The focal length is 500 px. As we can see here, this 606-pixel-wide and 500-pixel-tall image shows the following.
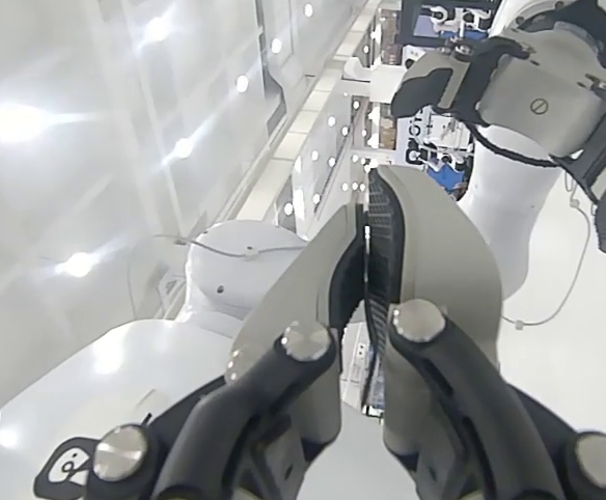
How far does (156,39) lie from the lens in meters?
4.656

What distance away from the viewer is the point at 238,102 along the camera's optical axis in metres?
6.102

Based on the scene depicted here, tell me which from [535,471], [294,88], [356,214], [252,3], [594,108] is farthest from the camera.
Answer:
[294,88]

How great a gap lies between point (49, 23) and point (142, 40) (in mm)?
980

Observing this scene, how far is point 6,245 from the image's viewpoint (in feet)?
12.694

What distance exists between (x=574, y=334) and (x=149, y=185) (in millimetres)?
4019

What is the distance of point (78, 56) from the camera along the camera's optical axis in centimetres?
399.9

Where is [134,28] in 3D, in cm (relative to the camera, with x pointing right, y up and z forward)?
(-148.8, 198.5, 438.6)

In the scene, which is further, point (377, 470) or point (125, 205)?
point (125, 205)

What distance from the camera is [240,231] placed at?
465mm

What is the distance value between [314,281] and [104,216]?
4.905 metres

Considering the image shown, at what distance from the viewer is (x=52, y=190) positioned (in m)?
4.114

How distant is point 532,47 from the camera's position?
0.243 m

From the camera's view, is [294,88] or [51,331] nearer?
[51,331]

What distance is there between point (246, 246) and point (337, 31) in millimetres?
7853

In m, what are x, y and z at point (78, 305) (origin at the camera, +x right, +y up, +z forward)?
(-1.977, -0.492, 4.635)

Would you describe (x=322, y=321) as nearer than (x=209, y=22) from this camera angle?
Yes

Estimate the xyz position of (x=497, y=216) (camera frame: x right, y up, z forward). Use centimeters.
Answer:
(16.4, 2.8, 39.9)

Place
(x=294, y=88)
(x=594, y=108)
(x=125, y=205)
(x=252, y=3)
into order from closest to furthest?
(x=594, y=108), (x=125, y=205), (x=252, y=3), (x=294, y=88)

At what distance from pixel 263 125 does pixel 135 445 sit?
6845 mm

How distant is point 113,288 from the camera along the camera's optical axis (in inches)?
196.32

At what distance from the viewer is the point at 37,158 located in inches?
154.95

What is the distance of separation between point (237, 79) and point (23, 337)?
358.0 cm
